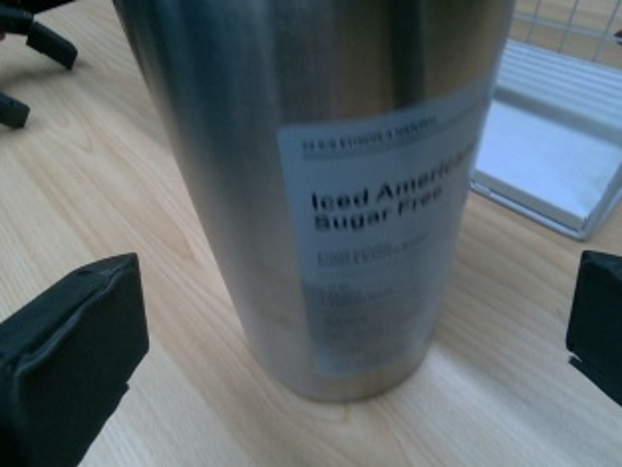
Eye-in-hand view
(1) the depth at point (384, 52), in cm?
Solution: approximately 7.4 centimeters
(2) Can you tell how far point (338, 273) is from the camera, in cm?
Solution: approximately 11.6 centimeters
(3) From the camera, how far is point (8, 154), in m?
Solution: approximately 0.322 meters
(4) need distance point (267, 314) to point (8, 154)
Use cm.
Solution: approximately 29.1 centimeters
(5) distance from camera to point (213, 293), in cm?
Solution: approximately 22.0 centimeters
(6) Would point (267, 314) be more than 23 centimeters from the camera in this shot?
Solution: no
